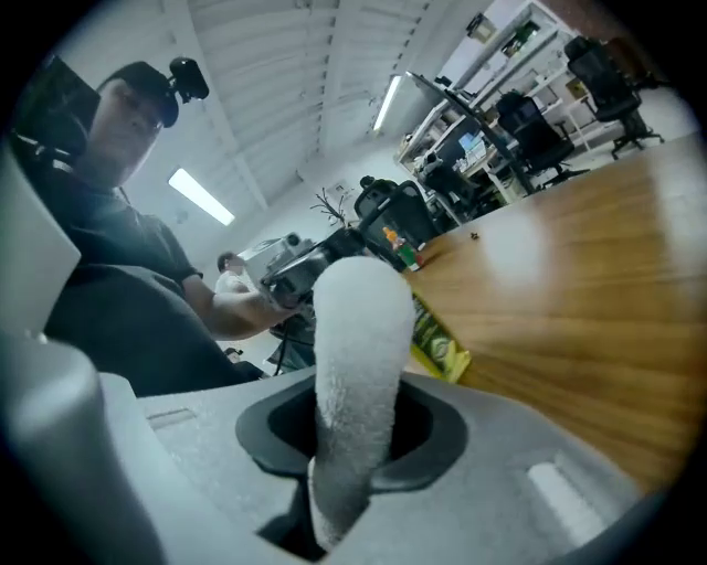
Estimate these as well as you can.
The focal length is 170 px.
Looking through the camera, the spot at column 283, row 155 is about two hundred twenty-four centimetres away.
Along the camera's viewing axis, the spot at column 261, row 199 is two hundred forty-four centimetres out.
The distance between the camera and the spot at column 305, row 155 comes out to two hundred sixty-three centimetres.
